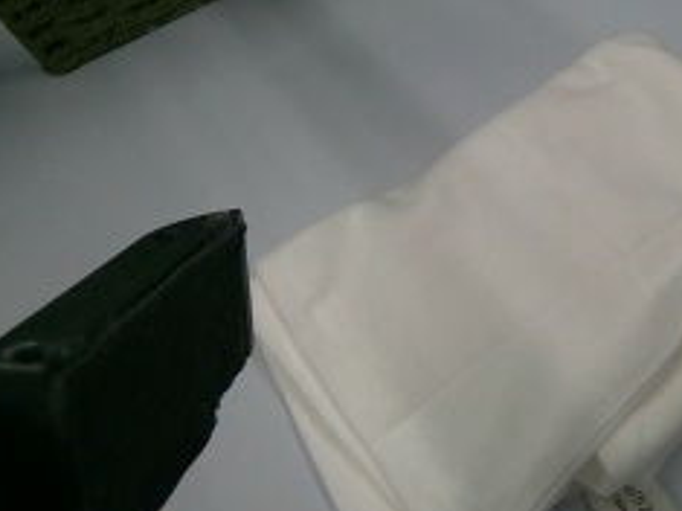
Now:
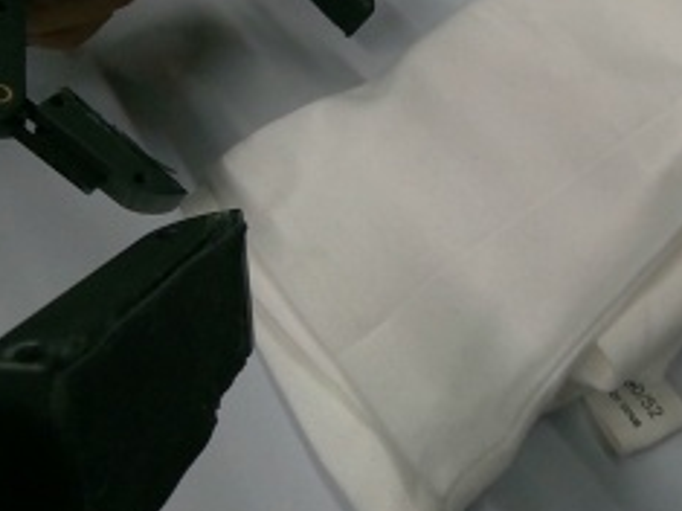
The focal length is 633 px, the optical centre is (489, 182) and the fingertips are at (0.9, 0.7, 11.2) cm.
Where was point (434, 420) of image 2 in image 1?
out of view
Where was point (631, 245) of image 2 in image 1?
[629, 361]
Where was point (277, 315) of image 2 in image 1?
[317, 403]
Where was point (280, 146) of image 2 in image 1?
[322, 247]
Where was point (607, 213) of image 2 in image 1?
[610, 327]
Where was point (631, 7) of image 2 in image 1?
[636, 131]
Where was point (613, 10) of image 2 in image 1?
[621, 133]
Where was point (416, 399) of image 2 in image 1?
[439, 491]
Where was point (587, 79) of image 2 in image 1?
[596, 199]
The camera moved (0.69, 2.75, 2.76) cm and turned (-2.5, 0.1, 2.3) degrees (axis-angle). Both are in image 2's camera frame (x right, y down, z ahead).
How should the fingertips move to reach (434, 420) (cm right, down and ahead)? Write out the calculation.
Match in image 1: out of view, so can't triangulate
Depth ≈ 14.9 cm
Right of the camera = (x - centre x) * depth / focal length = (434 - 489) * 14.9 / 633 = -1.3 cm
Down from the camera = (y - centre y) * depth / focal length = (420 - 182) * 14.9 / 633 = 5.6 cm
Offset = (right, down, depth) - fingertips = (-1.3, 5.6, 14.9) - (0.9, 0.7, 11.2) = (-2.2, 4.9, 3.7) cm
Would the fingertips close on that exact spot? no
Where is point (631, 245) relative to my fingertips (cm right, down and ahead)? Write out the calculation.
Match in image 1: (629, 361)
Lens distortion: small
Without the rotation = (629, 361) rotated by (2.5, -0.1, -2.3) degrees = (633, 326)
Shift in y = 326 - 245 = 81 px
Pixels from centre = 326 - 182 = 144 px
Depth = (focal length * move down - pixels from centre * move ahead) / shift = (633 * 2.75 - 144 * 2.76) / 81 = (1740.75 - 397.44) / 81 = 1343.31 / 81 = 16.6 cm
Right of the camera = (x - centre x) * depth / focal length = (631 - 489) * 16.6 / 633 = 3.7 cm
Down from the camera = (y - centre y) * depth / focal length = (245 - 182) * 16.6 / 633 = 1.7 cm
Offset = (right, down, depth) - fingertips = (3.7, 1.7, 16.6) - (0.9, 0.7, 11.2) = (2.8, 1.0, 5.4) cm
Would the fingertips close on that exact spot? no
